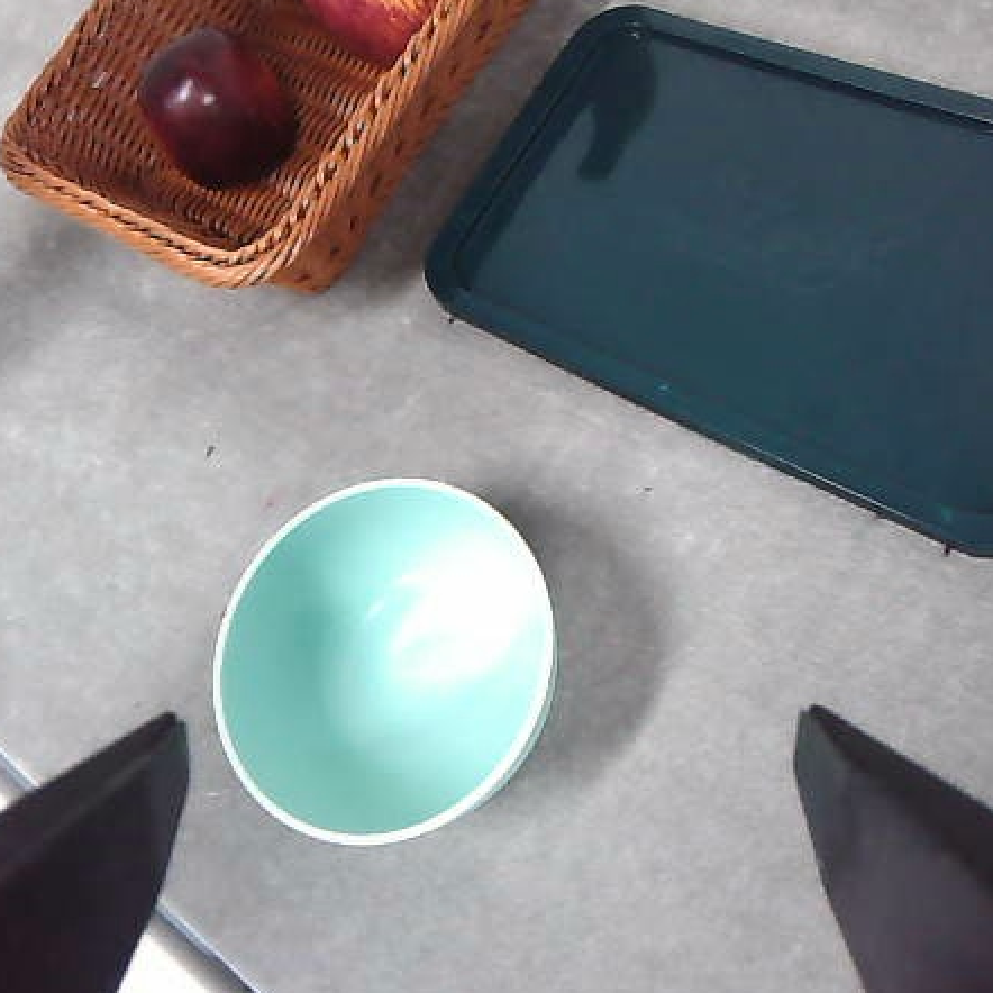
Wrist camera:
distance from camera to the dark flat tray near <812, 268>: 39 cm
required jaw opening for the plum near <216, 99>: 6 cm
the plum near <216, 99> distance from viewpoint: 45 cm
